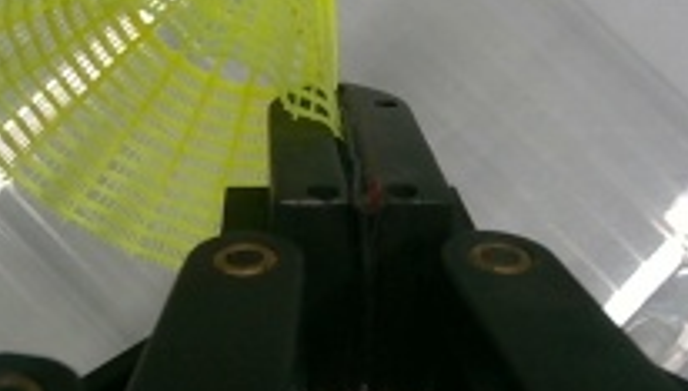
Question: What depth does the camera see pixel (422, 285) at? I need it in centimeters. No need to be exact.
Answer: 9 cm.

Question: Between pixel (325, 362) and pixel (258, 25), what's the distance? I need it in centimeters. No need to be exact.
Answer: 5 cm.

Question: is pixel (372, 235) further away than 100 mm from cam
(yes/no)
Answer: No.

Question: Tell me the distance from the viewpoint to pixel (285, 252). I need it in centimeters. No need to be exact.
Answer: 8 cm.

